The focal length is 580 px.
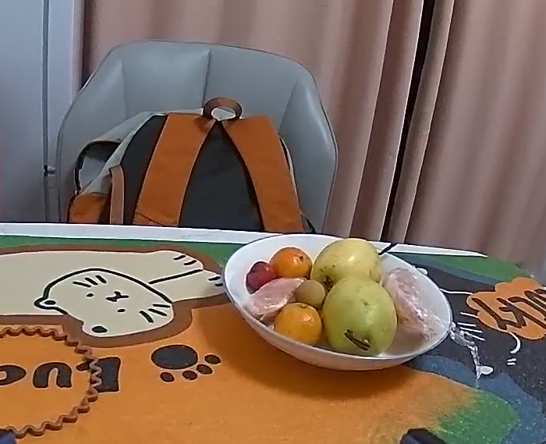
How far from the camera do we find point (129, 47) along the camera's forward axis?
38.86 inches

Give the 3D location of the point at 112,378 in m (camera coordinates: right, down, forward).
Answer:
(-0.118, 0.115, 0.406)

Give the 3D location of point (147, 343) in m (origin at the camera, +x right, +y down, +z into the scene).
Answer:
(-0.101, 0.098, 0.454)

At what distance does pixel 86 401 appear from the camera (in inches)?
14.79

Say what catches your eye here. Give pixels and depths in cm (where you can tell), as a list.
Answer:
- backpack (193, 174): 88.1 cm
- brown toothed ring (6, 385)
- grey chair (279, 104): 99.5 cm

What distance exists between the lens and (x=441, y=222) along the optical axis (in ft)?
6.41

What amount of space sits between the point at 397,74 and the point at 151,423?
1527 millimetres

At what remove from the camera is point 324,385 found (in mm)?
439

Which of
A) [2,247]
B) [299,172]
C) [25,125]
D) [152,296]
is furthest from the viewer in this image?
[25,125]

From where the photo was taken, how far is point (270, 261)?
1.801 feet

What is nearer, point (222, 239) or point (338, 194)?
point (222, 239)

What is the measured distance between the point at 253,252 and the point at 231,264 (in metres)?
0.04

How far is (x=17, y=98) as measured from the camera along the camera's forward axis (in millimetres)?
1091

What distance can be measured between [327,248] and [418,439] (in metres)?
0.41

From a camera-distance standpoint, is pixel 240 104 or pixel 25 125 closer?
pixel 240 104

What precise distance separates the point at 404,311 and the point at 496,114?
61.58 inches

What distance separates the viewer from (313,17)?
1608mm

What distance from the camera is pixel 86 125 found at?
0.93m
